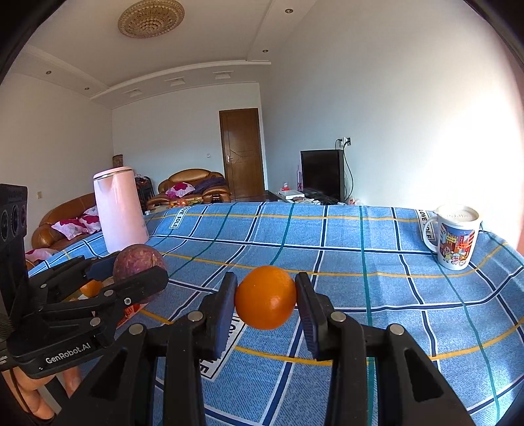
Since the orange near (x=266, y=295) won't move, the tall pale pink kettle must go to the right in the image to meet it.
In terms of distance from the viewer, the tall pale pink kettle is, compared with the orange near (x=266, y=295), farther.
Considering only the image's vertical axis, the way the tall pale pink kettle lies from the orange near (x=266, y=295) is up.
